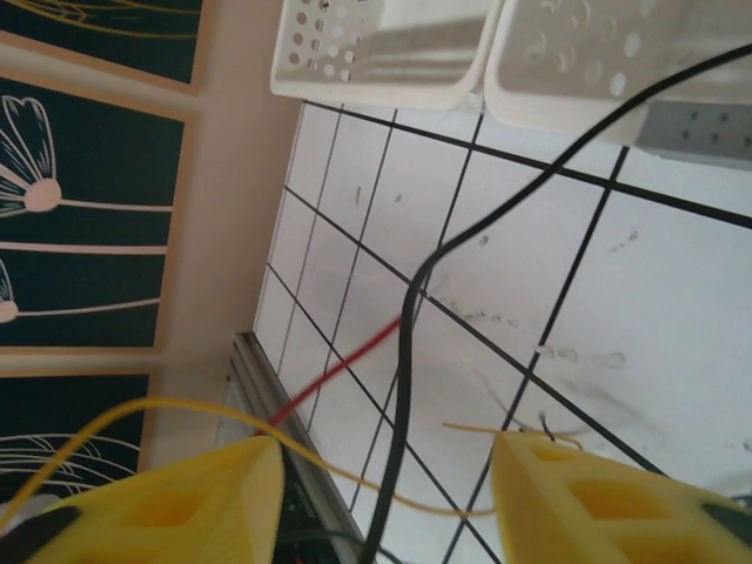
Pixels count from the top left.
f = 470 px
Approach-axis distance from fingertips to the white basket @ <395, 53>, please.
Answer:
34.1 cm
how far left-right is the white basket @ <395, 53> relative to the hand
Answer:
right by 1.2 cm
